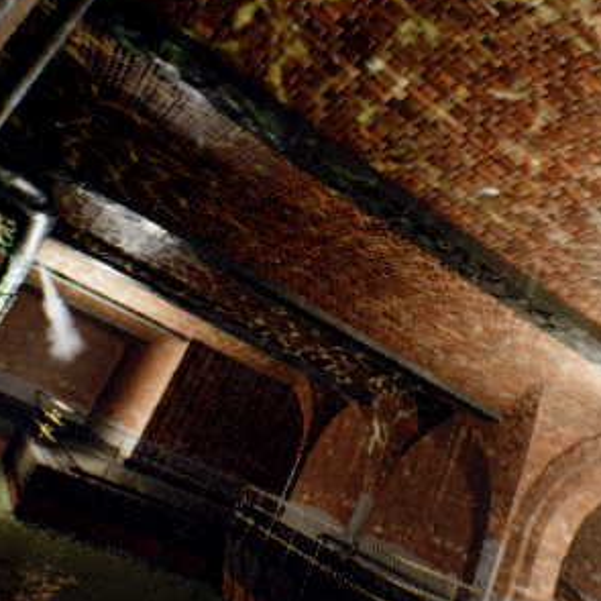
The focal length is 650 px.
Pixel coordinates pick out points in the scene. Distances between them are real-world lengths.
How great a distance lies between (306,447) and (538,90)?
58.9 ft

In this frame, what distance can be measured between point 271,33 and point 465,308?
531 centimetres

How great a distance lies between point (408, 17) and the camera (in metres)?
4.30

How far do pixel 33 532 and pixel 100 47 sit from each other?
13.1 metres

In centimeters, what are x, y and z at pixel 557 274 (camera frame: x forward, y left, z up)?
(625, -259, 27)

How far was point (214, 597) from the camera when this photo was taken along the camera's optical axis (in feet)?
55.3

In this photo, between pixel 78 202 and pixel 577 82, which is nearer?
pixel 577 82

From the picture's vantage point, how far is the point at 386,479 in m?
16.9

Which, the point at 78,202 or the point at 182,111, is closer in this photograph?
the point at 182,111

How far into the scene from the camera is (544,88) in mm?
4345

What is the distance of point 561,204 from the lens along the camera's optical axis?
5386mm

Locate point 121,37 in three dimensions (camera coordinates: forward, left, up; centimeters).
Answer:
(541, 142, 215)

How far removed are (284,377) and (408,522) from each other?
6.92 m

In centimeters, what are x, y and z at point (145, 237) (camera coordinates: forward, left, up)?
(1302, 289, 126)

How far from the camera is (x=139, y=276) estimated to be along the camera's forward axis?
14.9 m

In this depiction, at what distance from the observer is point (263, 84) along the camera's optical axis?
537cm

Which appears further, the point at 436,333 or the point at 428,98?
the point at 436,333

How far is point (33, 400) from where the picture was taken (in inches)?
1097

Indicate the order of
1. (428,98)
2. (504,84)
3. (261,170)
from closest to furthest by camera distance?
(504,84)
(428,98)
(261,170)

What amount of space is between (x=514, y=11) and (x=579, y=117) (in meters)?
1.02

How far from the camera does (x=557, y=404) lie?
36.5ft

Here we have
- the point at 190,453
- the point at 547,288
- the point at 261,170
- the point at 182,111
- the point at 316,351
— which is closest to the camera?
the point at 547,288

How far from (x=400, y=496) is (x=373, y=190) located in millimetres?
11849
